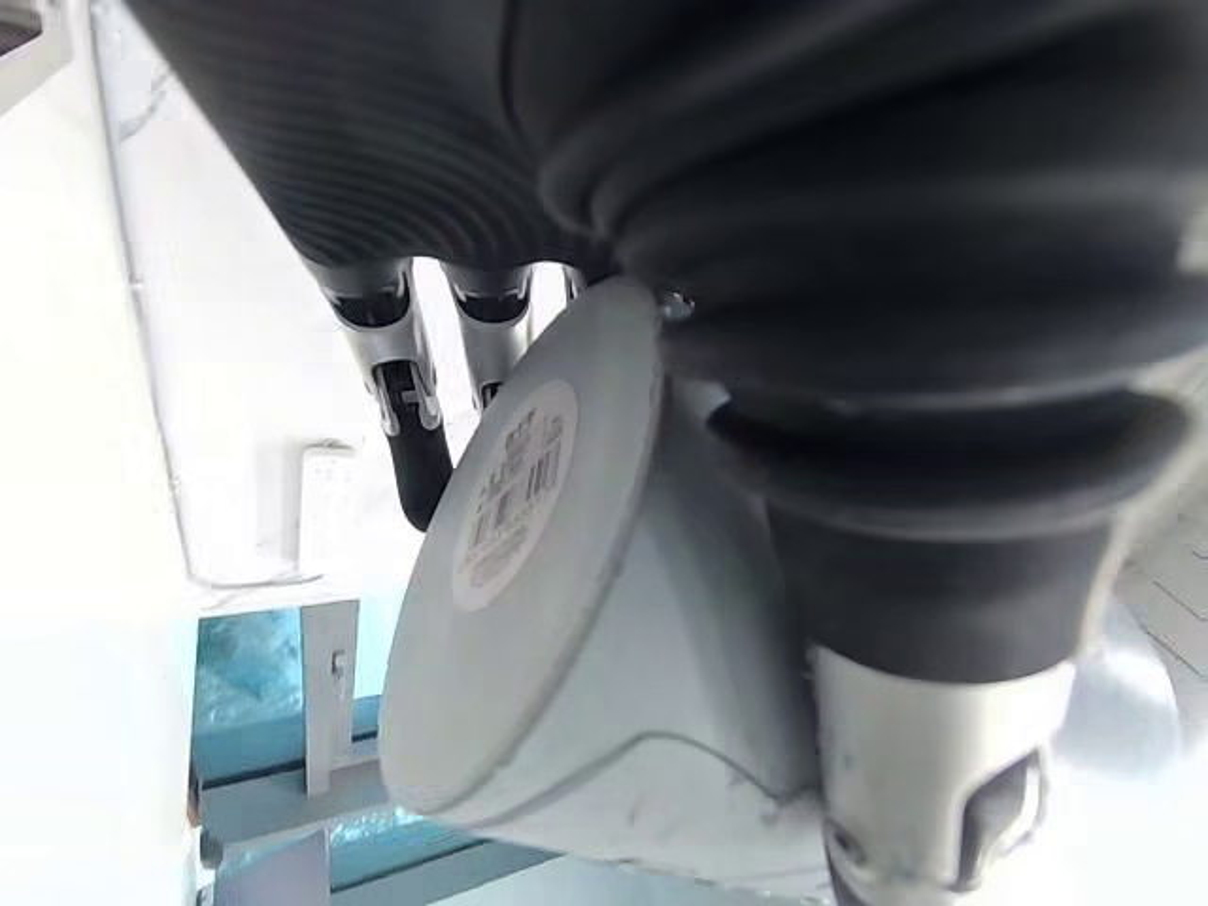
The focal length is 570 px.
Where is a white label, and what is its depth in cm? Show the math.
Pixel: (531, 457)
Opposite edges: (473, 610), (560, 381)
Apparent span = √((560 - 473)² + (610 - 381)²) = 245 px
Actual span ≈ 4.2 cm
Distance from the camera = focal length × actual span / apparent span = 570 × 4.2 / 245 = 9.8 cm
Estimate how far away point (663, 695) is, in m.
0.073
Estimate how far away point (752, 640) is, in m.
0.076
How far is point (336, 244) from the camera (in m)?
0.096
